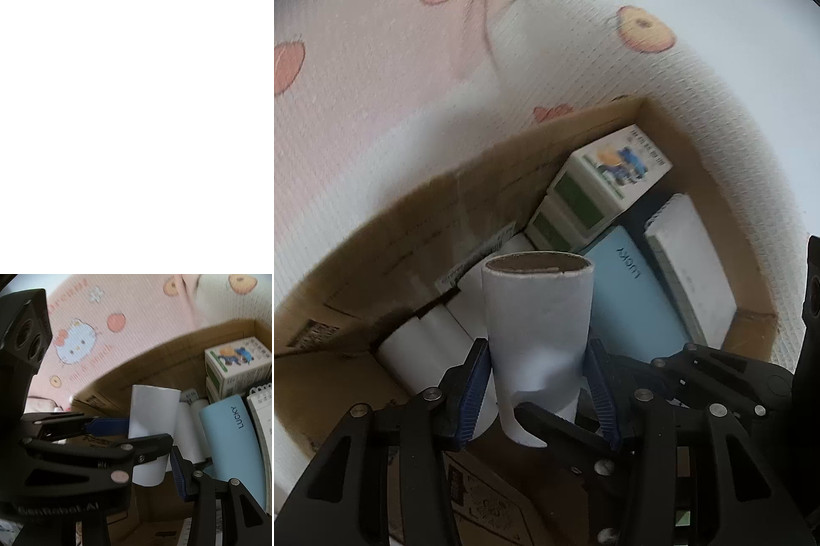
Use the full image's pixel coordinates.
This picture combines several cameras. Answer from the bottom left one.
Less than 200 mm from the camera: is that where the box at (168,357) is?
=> yes
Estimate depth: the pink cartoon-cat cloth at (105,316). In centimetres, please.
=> 32.7 cm
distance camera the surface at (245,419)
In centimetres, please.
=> 9.7 cm
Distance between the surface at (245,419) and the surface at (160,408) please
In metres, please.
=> 0.093 m
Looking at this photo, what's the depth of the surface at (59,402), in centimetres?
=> 54.3 cm
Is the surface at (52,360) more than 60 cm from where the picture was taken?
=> no
